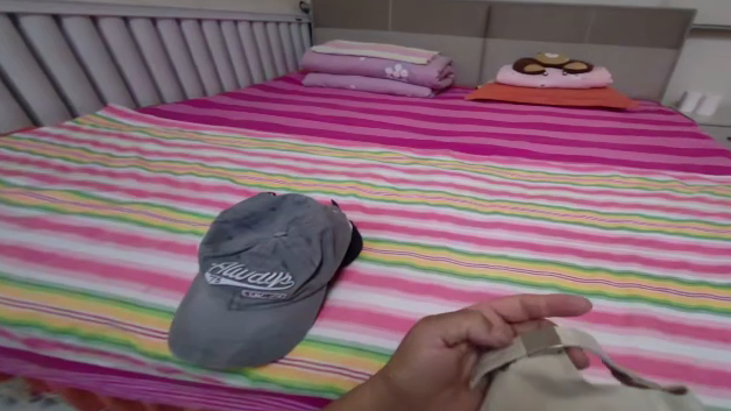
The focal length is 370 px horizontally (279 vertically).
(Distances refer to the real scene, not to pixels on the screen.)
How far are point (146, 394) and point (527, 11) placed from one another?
2264mm

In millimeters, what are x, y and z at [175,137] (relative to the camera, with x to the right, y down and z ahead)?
(-500, -256, 1163)

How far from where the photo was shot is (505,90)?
4.936 feet

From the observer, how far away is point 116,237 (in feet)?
2.37

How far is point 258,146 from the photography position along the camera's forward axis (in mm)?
1075

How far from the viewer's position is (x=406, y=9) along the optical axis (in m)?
1.87

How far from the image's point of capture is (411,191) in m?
0.78

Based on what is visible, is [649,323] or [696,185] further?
[696,185]

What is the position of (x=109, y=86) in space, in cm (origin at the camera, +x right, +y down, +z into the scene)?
(-80.3, -52.7, 141.0)

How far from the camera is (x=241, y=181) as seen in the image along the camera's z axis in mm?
894

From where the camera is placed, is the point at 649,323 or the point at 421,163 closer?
the point at 649,323

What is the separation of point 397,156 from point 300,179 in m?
0.25

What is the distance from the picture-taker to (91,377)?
28.45 inches

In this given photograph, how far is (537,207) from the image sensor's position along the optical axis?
0.68m

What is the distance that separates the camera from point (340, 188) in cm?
81.9

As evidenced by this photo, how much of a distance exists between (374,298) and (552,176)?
0.60 meters

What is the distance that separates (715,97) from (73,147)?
266.3 centimetres

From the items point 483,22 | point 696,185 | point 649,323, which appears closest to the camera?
point 649,323

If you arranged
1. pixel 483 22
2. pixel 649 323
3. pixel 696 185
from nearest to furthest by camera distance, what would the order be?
pixel 649 323 < pixel 696 185 < pixel 483 22

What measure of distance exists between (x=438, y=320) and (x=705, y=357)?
1.416ft

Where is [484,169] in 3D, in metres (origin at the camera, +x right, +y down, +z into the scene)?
(0.303, -0.122, 0.874)

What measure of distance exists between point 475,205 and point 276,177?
459mm

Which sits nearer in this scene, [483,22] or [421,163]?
[421,163]
